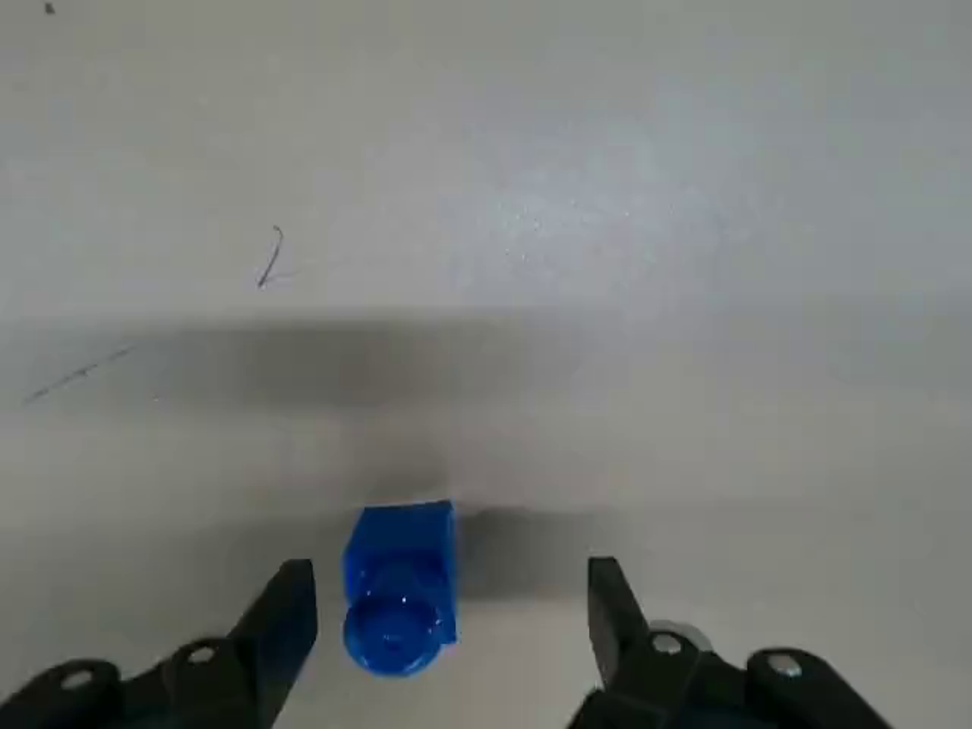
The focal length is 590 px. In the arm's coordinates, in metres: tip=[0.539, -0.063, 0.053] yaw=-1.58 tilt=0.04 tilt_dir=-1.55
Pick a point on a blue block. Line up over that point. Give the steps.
Blue block: pixel (398, 585)
Spot straight below the gripper: (456, 546)
Gap right in the picture ≈ -0.014 m
Gap up in the picture ≈ 0.000 m
Picture right, in the arm's axes = (cos(yaw), sin(yaw)) = (cos(-1.58), sin(-1.58)) = (-0.009, -1.000)
Picture up, in the arm's axes = (-sin(yaw), cos(yaw)) = (1.000, -0.009)
Move = gap right × picture right + gap up × picture up = -0.014 × (-0.009, -1.000) + 0.000 × (1.000, -0.009) = (0.000, 0.014) m
New position = tip + move = (0.539, -0.063) + (0.000, 0.014) = (0.539, -0.049) m
Length of the move = √(0.000² + 0.014²) = 0.014 m
Lined up before moving (within 0.02 m)? 0.014 < 0.02, so yes
